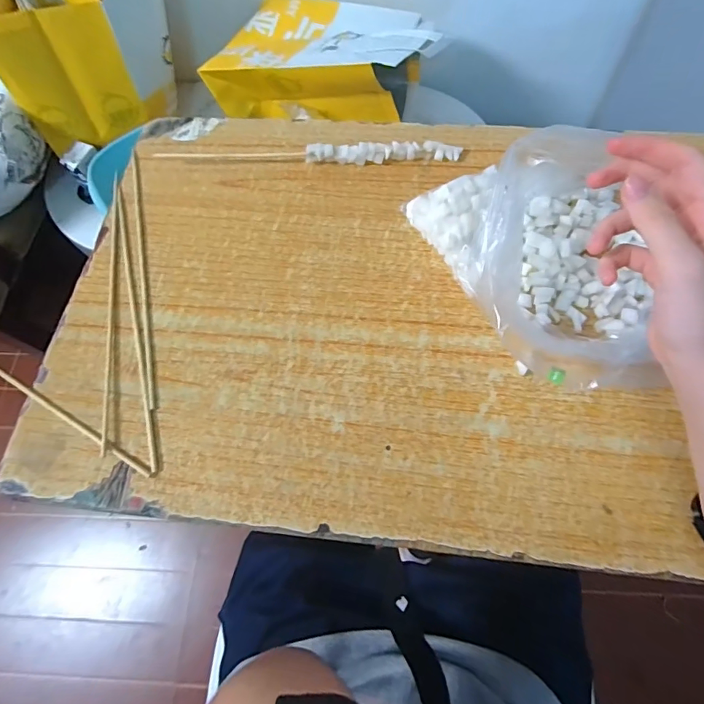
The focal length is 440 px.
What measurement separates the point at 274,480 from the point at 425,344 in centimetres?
15.9

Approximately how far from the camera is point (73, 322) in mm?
408

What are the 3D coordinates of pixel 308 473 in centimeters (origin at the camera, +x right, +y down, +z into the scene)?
(-3.2, 9.1, 33.9)

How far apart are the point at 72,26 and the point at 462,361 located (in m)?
0.886

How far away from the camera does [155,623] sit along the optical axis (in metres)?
1.052

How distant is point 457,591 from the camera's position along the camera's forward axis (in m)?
0.518

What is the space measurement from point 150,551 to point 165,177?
0.956 meters

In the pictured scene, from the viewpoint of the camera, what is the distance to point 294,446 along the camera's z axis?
1.145ft

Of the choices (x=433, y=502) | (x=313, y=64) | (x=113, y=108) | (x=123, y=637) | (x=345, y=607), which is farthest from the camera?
(x=123, y=637)

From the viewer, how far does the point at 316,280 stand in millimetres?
399

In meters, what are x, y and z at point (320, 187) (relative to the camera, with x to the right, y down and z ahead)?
(-0.031, -0.166, 0.436)

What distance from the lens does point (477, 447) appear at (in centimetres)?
33.4

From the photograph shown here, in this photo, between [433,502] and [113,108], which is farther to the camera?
[113,108]

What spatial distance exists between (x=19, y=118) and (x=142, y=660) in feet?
3.669

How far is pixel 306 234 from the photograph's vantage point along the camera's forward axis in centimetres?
41.7

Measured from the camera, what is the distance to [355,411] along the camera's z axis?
353mm

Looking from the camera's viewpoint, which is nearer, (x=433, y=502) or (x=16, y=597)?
(x=433, y=502)

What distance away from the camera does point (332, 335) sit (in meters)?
0.378

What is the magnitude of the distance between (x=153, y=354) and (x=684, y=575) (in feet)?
1.404

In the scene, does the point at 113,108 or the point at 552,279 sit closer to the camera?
the point at 552,279

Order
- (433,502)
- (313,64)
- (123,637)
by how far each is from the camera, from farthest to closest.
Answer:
(123,637) → (313,64) → (433,502)

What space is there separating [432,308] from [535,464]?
0.147 m

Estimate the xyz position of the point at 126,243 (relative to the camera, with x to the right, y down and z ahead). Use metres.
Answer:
(-0.219, -0.106, 0.437)
